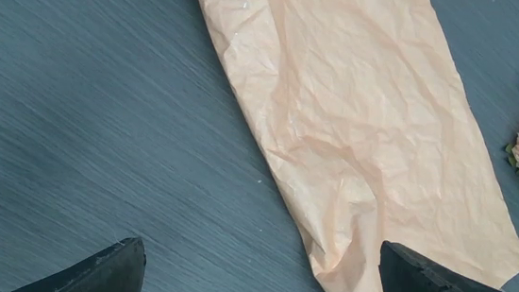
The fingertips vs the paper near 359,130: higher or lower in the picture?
In the picture, the fingertips appear lower than the paper near 359,130.
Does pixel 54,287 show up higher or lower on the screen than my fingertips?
In the picture, pixel 54,287 appears lower than the fingertips.
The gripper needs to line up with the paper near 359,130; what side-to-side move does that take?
101 millimetres right, roughly.
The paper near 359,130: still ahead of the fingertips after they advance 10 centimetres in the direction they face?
yes
